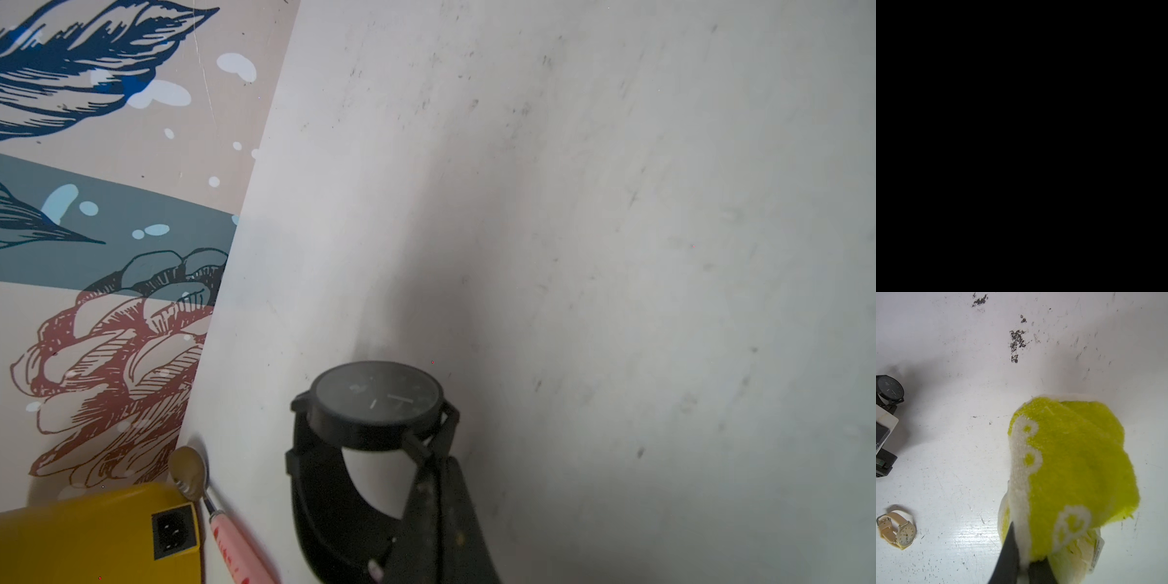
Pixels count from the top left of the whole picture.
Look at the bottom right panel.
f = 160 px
- Determine the length of the beige watch at x=899, y=530. Report lengths in m.
= 0.078
- Give your best guess for how wide the beige watch at x=899, y=530 is. Report lengths in m.
= 0.051
